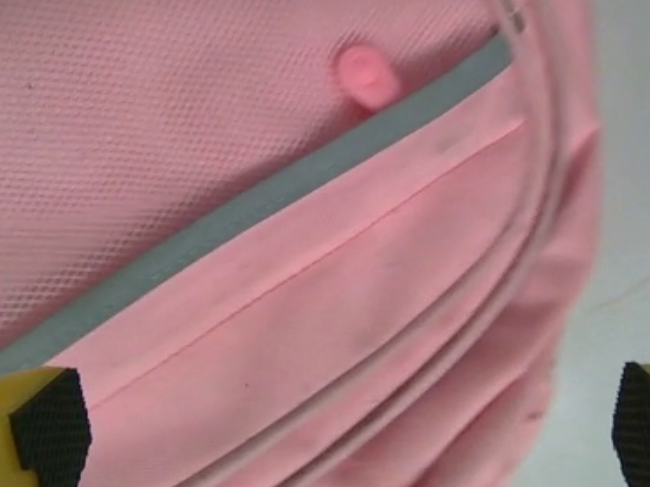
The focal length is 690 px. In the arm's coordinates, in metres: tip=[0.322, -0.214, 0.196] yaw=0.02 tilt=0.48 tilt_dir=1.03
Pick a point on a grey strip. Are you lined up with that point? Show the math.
Grey strip: at (148, 272)
Where the gripper would land: (260, 266)
Offset right in the image ≈ -0.029 m
Offset up in the image ≈ 0.001 m
Image right, in the arm's axes = (cos(yaw), sin(yaw)) = (cos(0.02), sin(0.02)) = (1.000, 0.020)
Image up, in the arm's axes = (-sin(yaw), cos(yaw)) = (-0.020, 1.000)
Move = offset right × image right + offset up × image up = -0.029 × (1.000, 0.020) + 0.001 × (-0.020, 1.000) = (-0.029, 0.000) m
Goal = tip + move = (0.322, -0.214) + (-0.029, 0.000) = (0.293, -0.214) m
Distance to move = √((-0.029)² + 0.000²) = 0.029 m
Lined up (within 0.02 m)? 0.029 ≥ 0.02, so no
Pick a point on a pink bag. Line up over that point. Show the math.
Pink bag: at (186, 100)
Where the gripper would land: (260, 266)
Offset right in the image ≈ -0.018 m
Offset up in the image ≈ 0.043 m
Image right, in the arm's axes = (cos(yaw), sin(yaw)) = (cos(0.02), sin(0.02)) = (1.000, 0.020)
Image up, in the arm's axes = (-sin(yaw), cos(yaw)) = (-0.020, 1.000)
Move = offset right × image right + offset up × image up = -0.018 × (1.000, 0.020) + 0.043 × (-0.020, 1.000) = (-0.019, 0.043) m
Goal = tip + move = (0.322, -0.214) + (-0.019, 0.043) = (0.303, -0.171) m
Distance to move = √((-0.019)² + 0.043²) = 0.047 m
Lined up already (within 0.02 m)? 0.047 ≥ 0.02, so no
